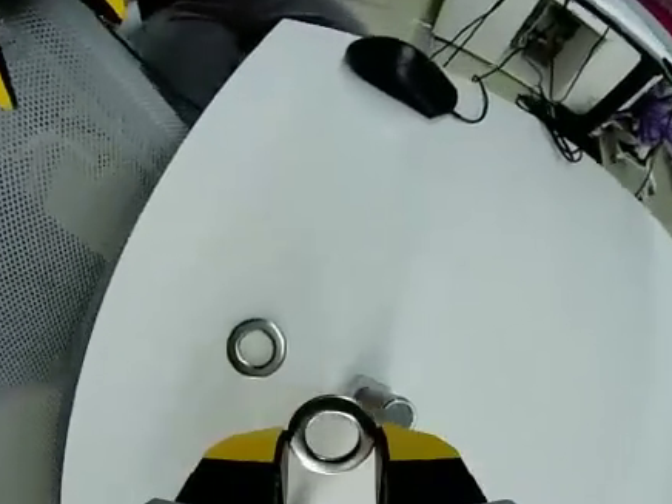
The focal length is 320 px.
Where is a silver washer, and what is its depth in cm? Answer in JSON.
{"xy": [258, 324], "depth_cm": 20.0}
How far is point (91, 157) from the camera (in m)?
0.198
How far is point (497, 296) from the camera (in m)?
0.223
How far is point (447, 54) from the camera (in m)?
1.383
